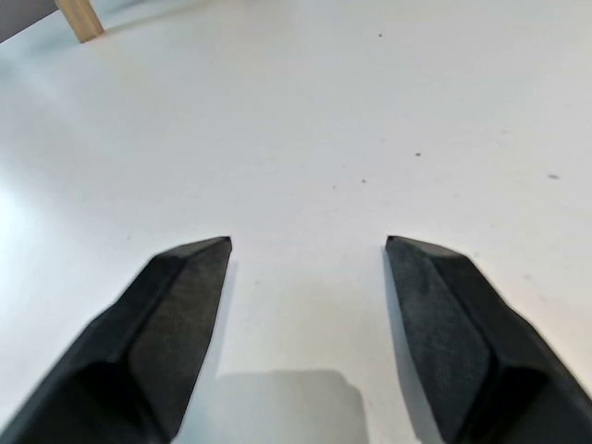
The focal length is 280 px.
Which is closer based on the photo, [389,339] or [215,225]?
[389,339]

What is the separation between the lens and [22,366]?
0.099 meters

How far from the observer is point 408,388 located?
74 mm

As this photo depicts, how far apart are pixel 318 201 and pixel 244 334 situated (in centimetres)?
5.9

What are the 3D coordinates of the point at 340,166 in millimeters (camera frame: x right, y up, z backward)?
(18, 31, -125)

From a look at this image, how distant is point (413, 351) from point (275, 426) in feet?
0.139

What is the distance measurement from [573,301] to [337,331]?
0.064m

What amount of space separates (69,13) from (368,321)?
465 mm

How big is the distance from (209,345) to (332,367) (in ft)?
0.126

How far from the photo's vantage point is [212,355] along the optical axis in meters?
0.089

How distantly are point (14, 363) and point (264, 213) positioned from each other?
0.107 metres

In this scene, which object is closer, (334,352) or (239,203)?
(334,352)

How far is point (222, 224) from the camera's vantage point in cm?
12.1

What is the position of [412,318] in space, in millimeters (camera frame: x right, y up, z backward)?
(32, -24, -80)

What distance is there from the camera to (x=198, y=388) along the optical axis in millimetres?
84

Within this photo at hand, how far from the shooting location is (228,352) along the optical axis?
8.8 cm

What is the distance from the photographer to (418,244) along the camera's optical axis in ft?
0.281

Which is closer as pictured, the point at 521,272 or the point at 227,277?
the point at 521,272

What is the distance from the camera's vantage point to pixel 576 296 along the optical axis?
7.5 cm

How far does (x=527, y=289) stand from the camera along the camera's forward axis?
0.078 metres

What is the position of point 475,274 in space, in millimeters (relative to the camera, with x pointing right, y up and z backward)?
(42, -9, -67)
